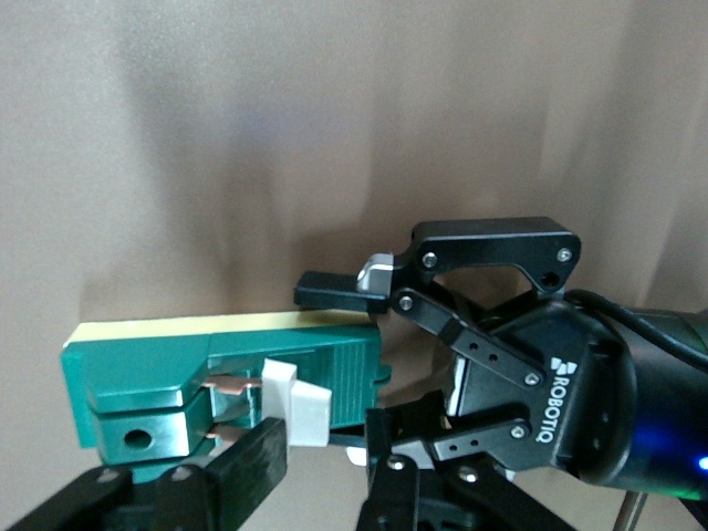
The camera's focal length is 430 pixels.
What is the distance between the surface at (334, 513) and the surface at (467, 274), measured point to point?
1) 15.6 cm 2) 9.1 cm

1)

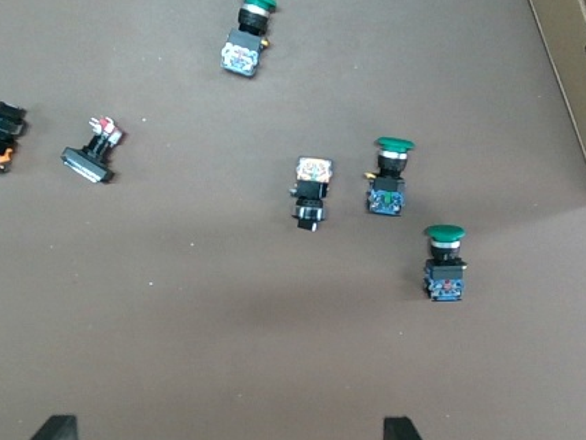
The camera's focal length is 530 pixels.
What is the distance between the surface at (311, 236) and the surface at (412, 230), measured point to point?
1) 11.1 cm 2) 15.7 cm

1)

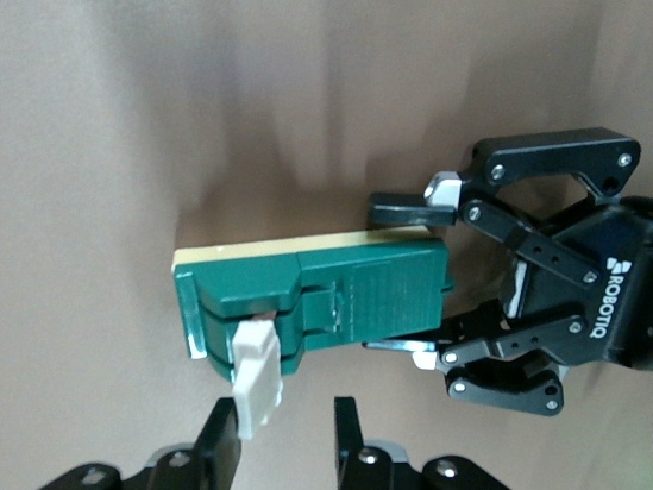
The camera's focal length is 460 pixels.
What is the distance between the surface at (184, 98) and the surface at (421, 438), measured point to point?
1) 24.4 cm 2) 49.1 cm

1)

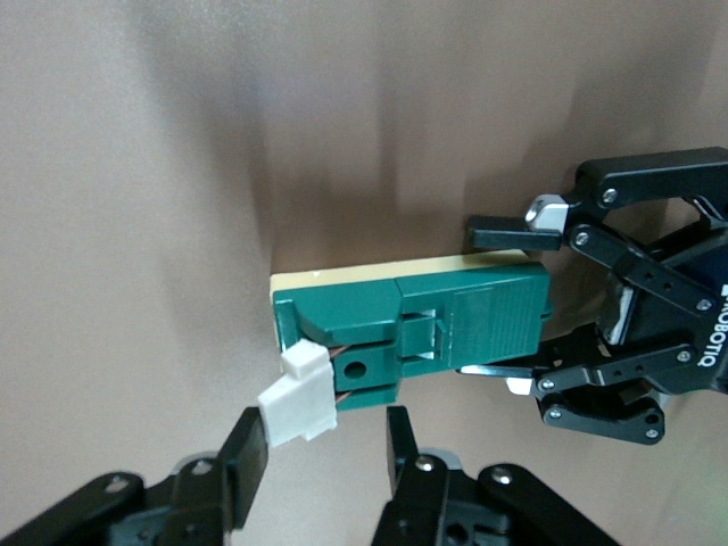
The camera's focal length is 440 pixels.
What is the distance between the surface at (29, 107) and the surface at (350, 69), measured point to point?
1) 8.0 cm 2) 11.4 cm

2)

